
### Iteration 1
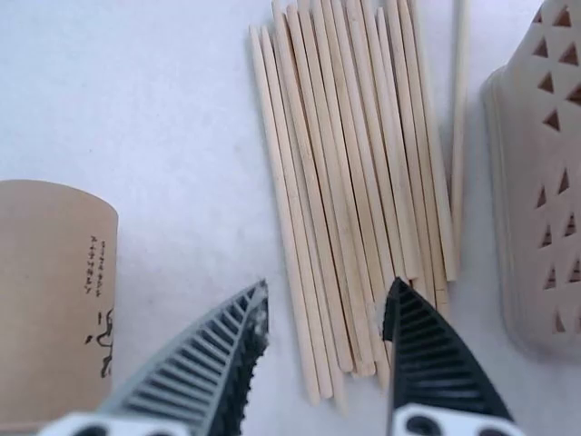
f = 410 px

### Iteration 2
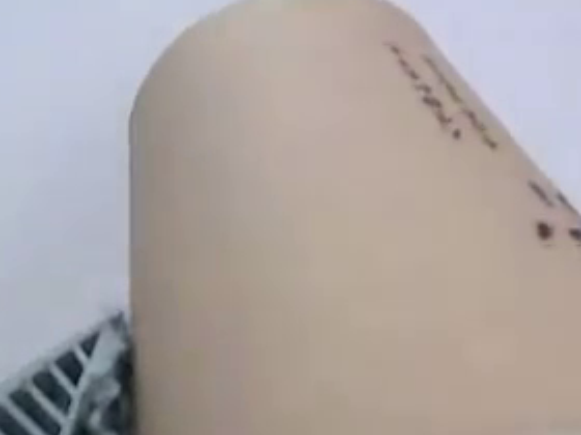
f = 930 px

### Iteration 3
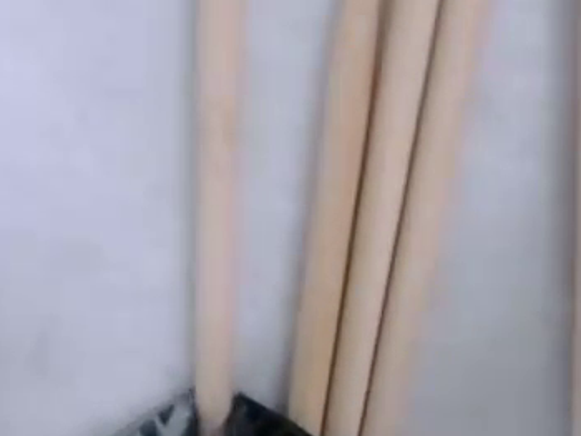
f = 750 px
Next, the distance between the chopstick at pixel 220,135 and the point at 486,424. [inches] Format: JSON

{"value_in": 2.9}

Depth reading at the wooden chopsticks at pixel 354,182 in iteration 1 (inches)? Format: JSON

{"value_in": 7.6}

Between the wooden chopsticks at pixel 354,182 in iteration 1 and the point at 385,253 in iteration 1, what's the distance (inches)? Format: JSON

{"value_in": 1.4}

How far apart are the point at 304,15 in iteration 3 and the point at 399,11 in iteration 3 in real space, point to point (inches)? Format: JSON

{"value_in": 0.5}

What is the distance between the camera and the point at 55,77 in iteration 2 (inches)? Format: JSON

{"value_in": 14.3}

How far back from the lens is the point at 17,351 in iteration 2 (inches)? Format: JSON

{"value_in": 13.0}

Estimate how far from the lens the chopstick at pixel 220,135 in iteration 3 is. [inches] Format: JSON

{"value_in": 4.5}

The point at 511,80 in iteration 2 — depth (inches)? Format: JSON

{"value_in": 11.7}

